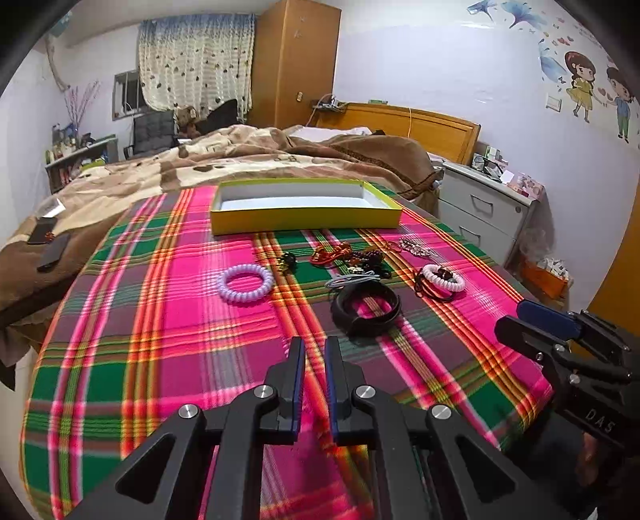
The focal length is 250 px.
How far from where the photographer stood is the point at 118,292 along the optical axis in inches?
7.68

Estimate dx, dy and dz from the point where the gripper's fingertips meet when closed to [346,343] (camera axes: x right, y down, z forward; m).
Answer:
(0.023, 0.014, 0.055)

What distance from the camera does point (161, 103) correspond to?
5.245ft

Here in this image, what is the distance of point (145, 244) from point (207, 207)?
142 mm

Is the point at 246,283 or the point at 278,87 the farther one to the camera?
the point at 278,87

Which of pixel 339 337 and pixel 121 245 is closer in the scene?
pixel 339 337

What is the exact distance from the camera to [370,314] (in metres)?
0.21

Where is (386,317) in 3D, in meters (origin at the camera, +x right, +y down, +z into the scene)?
(0.056, 0.030, 0.192)

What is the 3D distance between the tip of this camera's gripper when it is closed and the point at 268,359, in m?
0.05

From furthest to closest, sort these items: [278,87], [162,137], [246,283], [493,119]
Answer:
[162,137] > [278,87] > [493,119] > [246,283]

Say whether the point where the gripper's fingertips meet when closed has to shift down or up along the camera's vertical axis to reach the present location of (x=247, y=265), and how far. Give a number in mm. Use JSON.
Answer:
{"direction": "up", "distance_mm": 49}

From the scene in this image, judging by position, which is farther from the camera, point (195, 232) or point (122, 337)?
point (195, 232)

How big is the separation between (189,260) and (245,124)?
2.71 m

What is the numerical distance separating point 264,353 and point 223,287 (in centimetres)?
7.8

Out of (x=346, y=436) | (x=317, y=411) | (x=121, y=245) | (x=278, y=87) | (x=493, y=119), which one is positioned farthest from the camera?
(x=278, y=87)

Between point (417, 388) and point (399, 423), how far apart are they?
108 millimetres

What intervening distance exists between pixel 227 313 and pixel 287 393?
13.5cm

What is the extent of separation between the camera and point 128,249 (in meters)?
0.26

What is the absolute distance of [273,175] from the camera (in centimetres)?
77.6

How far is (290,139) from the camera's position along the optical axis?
145.3 cm

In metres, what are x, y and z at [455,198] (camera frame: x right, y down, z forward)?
(0.570, -0.336, 0.861)

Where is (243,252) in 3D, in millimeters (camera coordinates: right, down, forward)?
(-86, -32, 275)

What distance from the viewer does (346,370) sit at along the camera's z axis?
96 mm

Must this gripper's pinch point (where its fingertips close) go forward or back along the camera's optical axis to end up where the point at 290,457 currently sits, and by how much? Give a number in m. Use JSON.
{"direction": "back", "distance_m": 0.020}

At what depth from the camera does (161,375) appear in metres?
0.14

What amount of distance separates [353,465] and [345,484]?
1.3 centimetres

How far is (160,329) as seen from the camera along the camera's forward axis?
0.17 m
